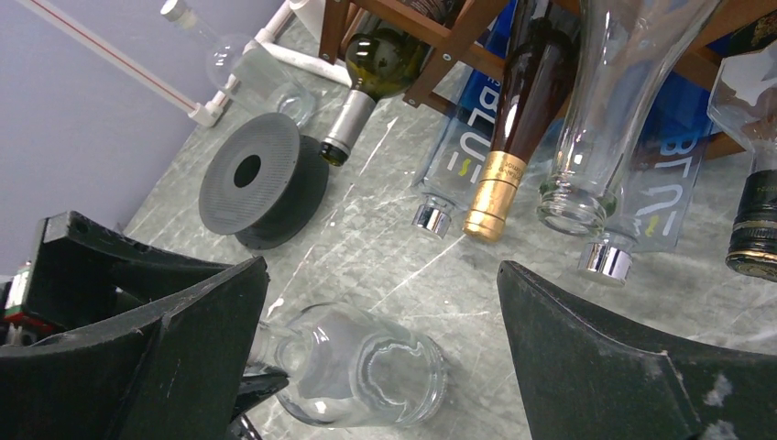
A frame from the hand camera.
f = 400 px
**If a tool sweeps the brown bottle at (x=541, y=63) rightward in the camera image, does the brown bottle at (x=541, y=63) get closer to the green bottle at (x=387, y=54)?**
No

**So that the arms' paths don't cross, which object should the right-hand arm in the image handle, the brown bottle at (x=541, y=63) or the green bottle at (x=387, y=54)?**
The brown bottle

